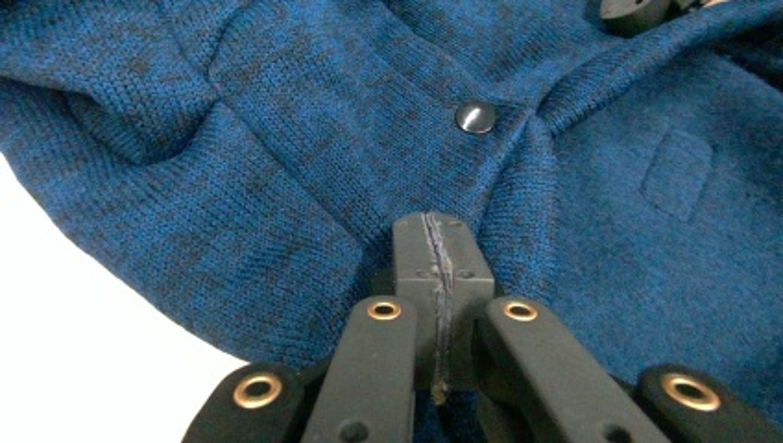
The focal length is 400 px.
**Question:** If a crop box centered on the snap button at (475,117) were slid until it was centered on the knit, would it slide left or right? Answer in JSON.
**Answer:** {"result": "left"}

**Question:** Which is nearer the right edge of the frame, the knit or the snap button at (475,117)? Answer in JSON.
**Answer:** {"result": "the snap button"}

